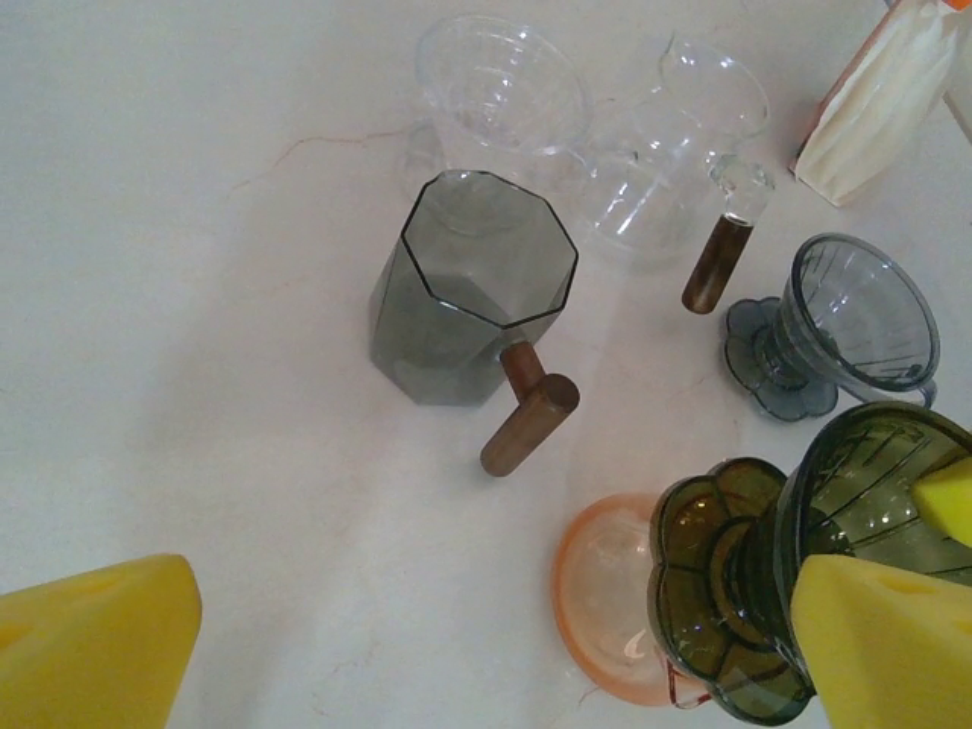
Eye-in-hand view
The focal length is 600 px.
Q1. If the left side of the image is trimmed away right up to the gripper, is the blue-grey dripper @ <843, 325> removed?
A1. No.

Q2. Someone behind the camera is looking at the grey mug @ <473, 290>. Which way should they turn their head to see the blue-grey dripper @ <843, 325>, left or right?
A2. Right.

